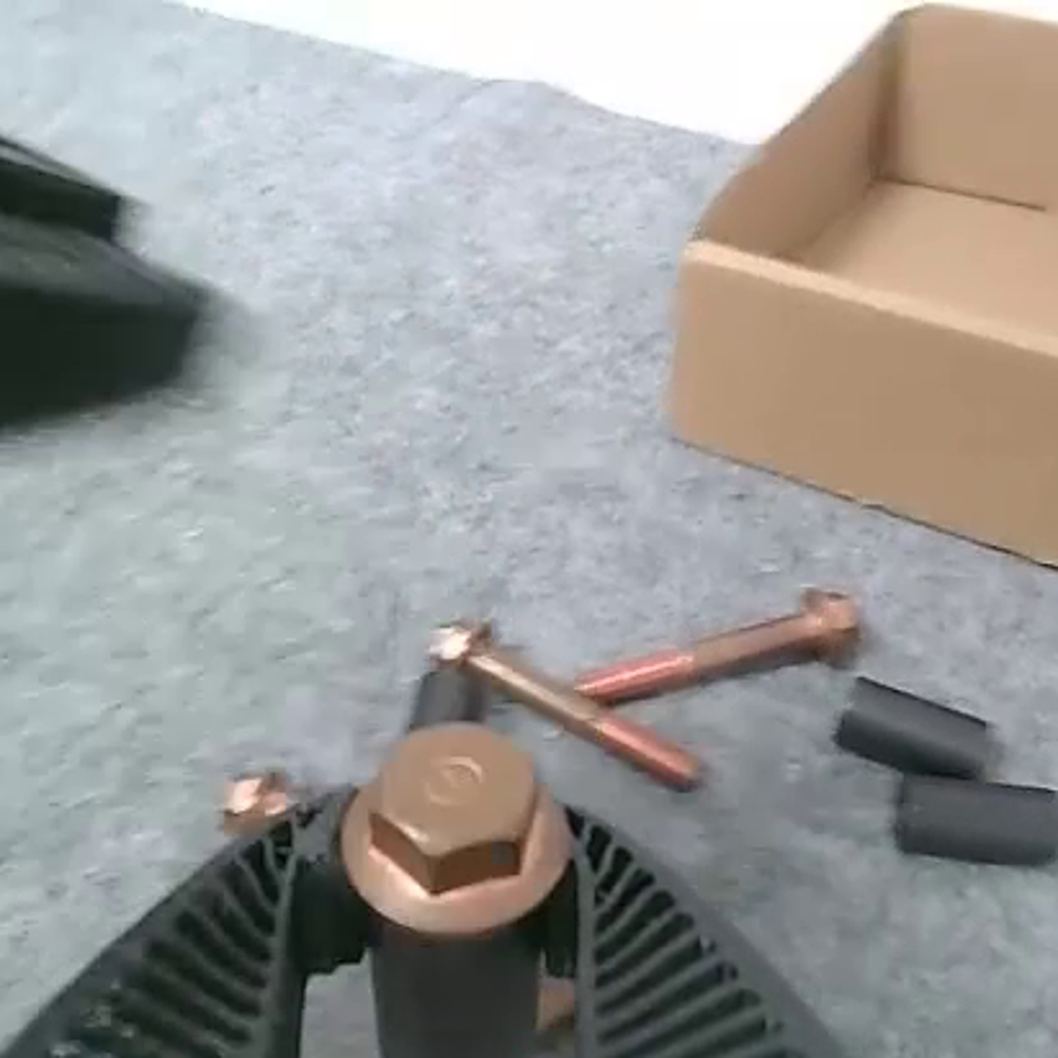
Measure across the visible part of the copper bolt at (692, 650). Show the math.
True size: about 7.0 cm
Edge pixels: (592, 670), (857, 618)
Apparent size = sqrt((857 - 592)^2 + (670 - 618)^2) = 270 px
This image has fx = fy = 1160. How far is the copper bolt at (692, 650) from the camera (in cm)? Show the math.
Distance = focal length * true size / apparent size = 1160 * 7.0 / 270 = 30.1 cm
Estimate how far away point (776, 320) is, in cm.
32.0
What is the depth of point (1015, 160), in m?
0.431
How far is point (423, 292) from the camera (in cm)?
42.9
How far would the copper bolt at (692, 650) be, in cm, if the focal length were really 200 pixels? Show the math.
Distance = focal length * true size / apparent size = 200 * 7.0 / 270 = 5.2 cm
